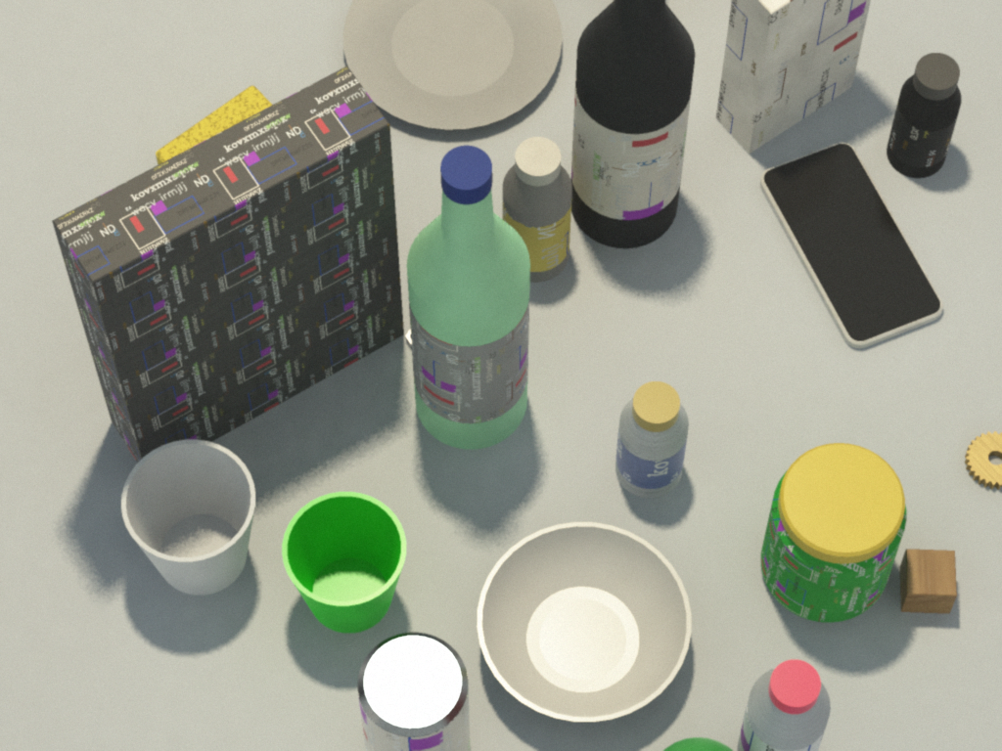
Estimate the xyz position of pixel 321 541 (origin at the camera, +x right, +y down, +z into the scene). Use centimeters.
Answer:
(-11.6, 10.7, 172.9)

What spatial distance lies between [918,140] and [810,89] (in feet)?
0.285

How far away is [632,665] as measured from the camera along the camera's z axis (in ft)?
5.650

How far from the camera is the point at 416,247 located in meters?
1.637

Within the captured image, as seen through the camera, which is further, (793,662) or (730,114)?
(730,114)

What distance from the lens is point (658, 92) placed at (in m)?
1.697

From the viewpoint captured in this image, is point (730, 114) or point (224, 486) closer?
point (224, 486)

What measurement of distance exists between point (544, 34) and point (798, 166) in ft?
0.686

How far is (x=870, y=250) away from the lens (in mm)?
1856

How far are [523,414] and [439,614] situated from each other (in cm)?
15.4

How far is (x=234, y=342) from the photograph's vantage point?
5.587ft

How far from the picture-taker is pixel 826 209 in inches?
73.65

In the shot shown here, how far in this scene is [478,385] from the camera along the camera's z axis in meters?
1.712

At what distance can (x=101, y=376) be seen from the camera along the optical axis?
173.1 cm

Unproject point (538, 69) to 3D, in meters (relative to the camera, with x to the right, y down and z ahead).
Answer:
(0.027, -0.219, 1.918)

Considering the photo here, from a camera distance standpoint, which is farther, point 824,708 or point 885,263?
point 885,263

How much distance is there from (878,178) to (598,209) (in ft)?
0.693
